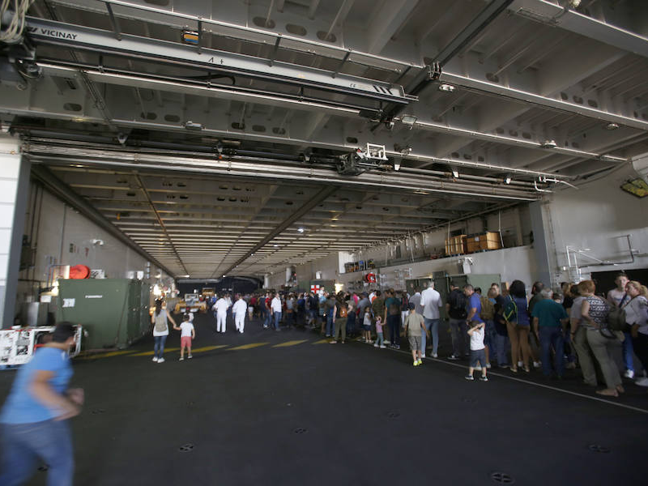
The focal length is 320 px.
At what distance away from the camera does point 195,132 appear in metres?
7.22

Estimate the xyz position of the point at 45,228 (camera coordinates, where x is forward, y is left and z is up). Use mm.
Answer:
(10071, 9132, 461)

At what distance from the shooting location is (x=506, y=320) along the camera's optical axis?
263 inches

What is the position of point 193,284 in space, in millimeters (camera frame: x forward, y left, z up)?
(66610, 27911, -8879)

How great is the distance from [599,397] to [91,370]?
9.80 metres

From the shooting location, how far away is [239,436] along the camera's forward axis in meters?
3.71

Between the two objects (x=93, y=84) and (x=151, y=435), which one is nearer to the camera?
(x=151, y=435)

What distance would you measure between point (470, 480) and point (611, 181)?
12.3 meters

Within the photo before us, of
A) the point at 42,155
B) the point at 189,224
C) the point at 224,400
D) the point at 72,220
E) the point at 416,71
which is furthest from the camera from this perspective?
the point at 189,224

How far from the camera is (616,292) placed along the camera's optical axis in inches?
240

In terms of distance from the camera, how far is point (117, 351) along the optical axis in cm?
968

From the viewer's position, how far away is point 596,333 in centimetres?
524

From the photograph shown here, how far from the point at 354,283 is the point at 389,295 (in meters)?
13.4

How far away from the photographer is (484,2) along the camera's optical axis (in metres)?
5.01

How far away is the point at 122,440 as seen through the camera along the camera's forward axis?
364 centimetres

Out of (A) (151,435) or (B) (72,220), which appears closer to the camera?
(A) (151,435)

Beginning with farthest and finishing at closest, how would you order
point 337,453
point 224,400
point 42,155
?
point 42,155 → point 224,400 → point 337,453

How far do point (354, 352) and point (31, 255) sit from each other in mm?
9778

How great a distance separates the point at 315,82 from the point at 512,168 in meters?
8.19

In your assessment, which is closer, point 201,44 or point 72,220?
point 201,44

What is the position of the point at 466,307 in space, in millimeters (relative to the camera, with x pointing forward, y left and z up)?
(7375, -3220, -1462)

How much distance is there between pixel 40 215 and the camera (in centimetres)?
963

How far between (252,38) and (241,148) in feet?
14.3
